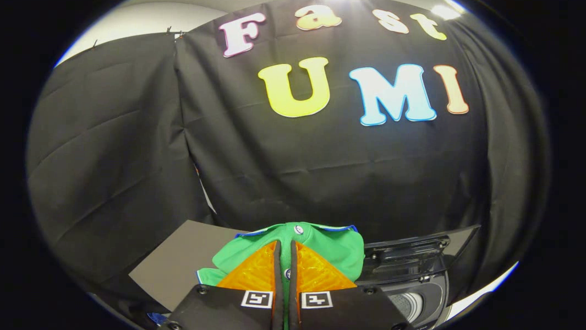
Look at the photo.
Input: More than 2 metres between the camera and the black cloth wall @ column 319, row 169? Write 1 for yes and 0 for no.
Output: 0
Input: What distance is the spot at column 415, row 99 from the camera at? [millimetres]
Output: 613 millimetres
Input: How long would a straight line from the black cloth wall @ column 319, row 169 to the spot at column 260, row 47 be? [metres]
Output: 0.778 metres
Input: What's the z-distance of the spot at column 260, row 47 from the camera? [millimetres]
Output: 709 millimetres
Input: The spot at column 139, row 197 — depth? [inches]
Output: 24.2 inches
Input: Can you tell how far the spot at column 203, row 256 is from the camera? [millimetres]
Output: 332 millimetres
